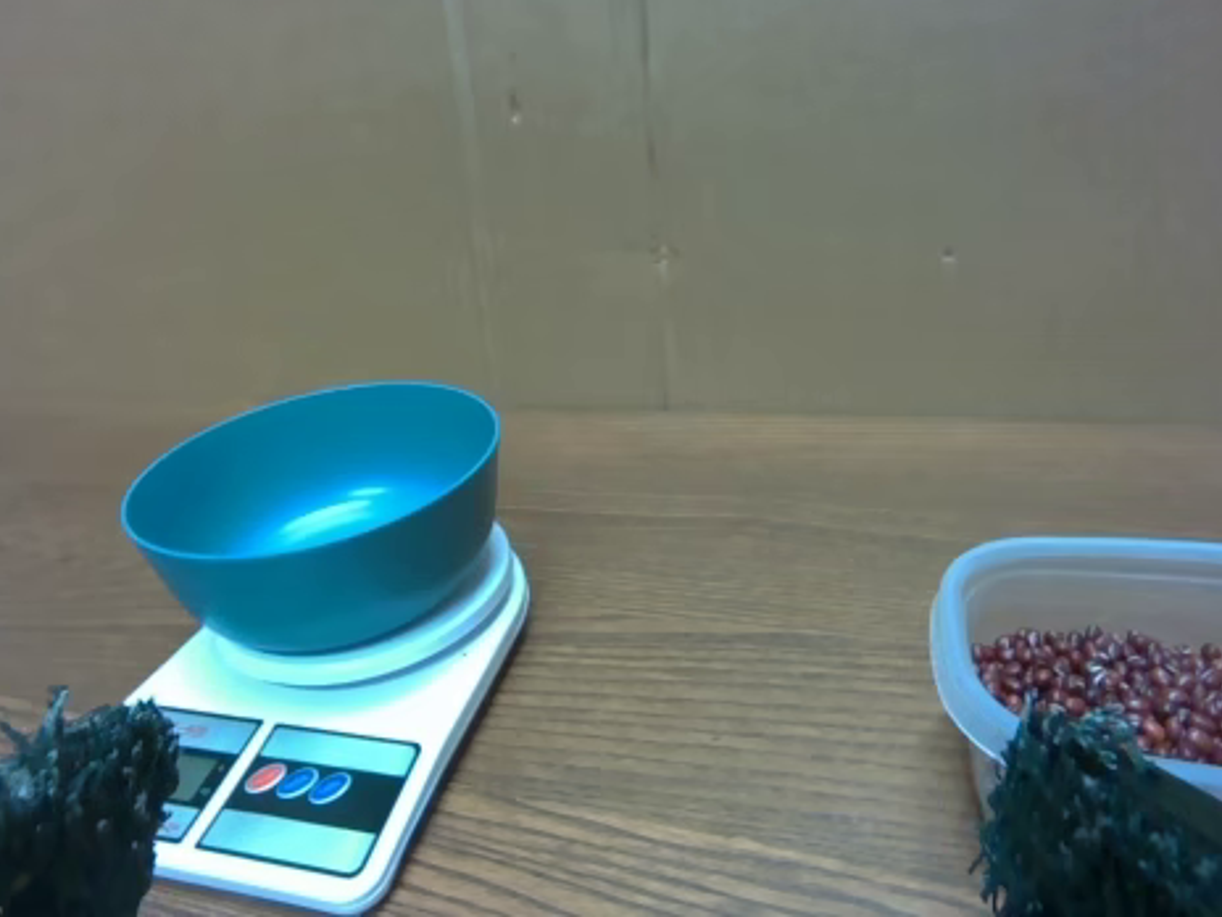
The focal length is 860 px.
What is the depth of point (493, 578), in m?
0.40
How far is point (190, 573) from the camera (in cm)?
32.2
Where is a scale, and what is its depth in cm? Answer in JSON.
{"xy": [322, 736], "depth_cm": 34.0}
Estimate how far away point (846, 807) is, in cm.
31.0
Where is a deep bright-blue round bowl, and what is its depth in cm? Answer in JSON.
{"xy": [312, 517], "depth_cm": 45.4}
